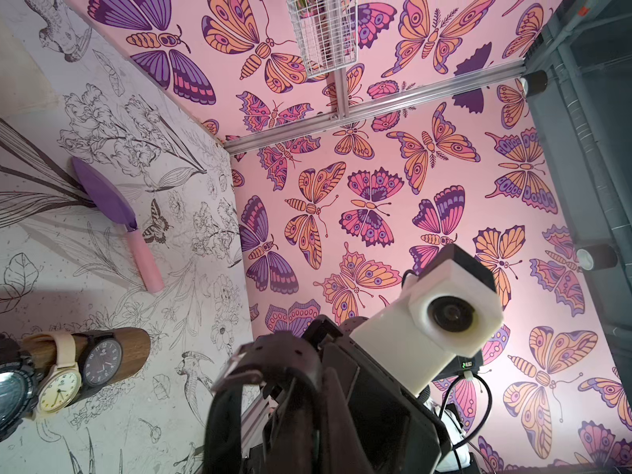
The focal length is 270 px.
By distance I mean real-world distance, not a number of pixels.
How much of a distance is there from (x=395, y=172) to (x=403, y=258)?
0.254m

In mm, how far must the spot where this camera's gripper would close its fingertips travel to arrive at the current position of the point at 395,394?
80

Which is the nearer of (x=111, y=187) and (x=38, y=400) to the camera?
(x=38, y=400)

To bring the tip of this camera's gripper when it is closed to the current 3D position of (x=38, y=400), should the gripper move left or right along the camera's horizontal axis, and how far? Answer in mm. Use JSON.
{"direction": "left", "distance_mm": 208}

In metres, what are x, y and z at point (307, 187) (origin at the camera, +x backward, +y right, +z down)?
(-0.871, -0.029, -0.155)

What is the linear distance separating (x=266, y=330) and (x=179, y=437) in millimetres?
401

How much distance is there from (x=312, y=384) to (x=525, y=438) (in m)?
0.942

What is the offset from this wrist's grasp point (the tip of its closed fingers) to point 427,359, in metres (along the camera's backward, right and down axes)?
(-0.062, 0.066, 0.019)

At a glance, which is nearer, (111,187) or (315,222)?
(111,187)

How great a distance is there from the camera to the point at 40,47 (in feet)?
1.129

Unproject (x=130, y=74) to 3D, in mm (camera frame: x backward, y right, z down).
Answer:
(-498, -350, -288)

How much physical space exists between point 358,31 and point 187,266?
61.0cm

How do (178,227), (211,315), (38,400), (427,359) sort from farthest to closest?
1. (211,315)
2. (178,227)
3. (38,400)
4. (427,359)

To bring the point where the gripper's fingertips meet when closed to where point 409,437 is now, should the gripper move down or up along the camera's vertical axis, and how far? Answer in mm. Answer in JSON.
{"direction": "down", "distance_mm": 47}

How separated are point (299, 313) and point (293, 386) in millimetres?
776

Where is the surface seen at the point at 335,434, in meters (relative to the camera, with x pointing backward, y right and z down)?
(-0.065, 0.005, 0.045)

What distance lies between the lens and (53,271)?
313 mm

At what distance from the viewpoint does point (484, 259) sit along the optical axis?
75.6cm

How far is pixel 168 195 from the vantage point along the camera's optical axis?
543 millimetres

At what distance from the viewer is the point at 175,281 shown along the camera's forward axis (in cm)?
51.5

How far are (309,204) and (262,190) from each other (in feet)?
0.566

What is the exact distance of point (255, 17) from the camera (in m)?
0.516

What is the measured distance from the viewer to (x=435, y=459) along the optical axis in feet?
0.443

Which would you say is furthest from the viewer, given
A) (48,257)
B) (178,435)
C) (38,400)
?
(178,435)

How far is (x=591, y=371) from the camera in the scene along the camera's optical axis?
684mm

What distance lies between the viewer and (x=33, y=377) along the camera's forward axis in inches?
7.68

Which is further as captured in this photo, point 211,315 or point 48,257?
point 211,315
